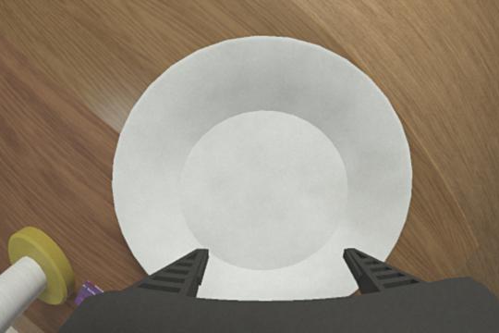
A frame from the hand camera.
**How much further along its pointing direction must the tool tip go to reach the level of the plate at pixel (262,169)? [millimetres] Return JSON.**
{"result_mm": 82}

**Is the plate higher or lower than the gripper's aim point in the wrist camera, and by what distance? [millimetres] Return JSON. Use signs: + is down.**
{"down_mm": -14}

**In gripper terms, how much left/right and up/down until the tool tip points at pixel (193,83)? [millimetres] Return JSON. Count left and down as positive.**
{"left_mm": 47, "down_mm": -71}

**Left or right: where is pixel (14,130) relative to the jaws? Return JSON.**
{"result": "left"}

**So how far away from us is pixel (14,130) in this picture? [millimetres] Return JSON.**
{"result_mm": 170}

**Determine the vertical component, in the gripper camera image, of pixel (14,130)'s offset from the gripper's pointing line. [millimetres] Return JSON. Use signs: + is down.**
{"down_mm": -50}

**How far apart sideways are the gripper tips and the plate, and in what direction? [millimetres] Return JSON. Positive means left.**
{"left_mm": 4}

